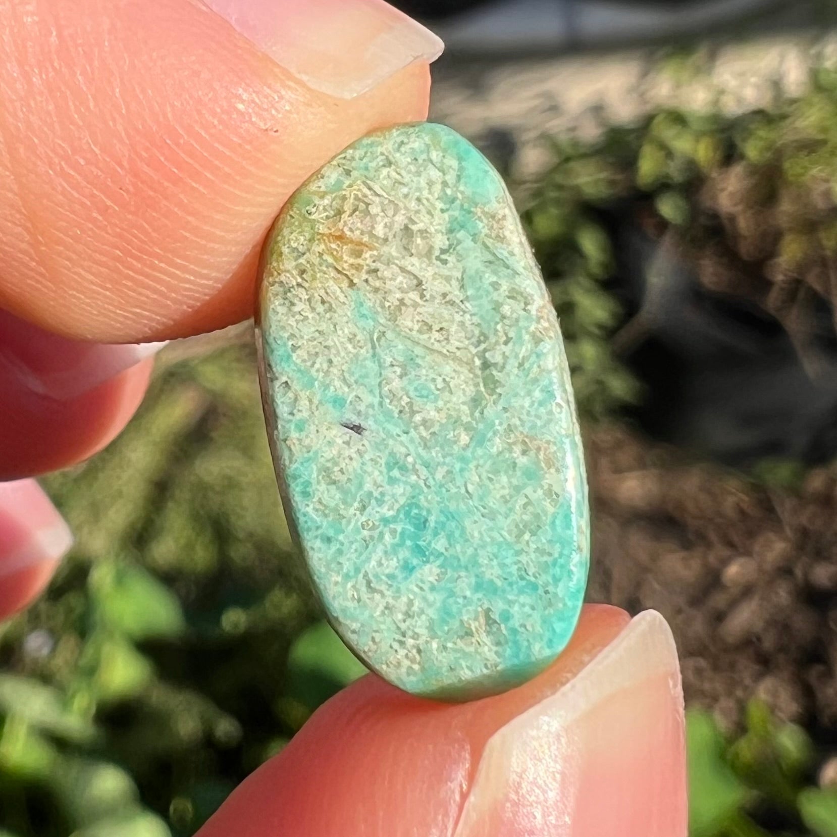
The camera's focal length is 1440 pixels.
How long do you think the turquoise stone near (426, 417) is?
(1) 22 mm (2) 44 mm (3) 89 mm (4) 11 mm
1
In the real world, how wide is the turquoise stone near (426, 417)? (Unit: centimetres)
1.2 cm.
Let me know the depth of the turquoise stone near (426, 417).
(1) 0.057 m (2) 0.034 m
1
